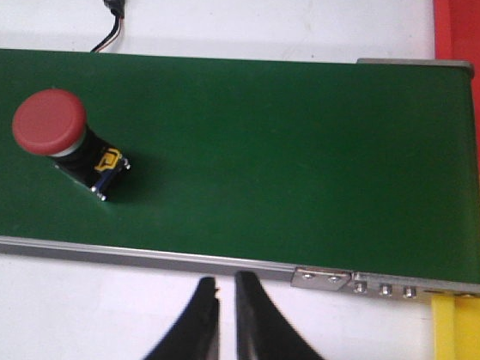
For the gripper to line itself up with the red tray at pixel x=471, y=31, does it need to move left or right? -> Right.
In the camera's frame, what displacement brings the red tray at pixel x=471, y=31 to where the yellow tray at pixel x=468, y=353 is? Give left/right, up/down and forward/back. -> 5.3 centimeters to the left, 25.4 centimeters down and 8.8 centimeters back.
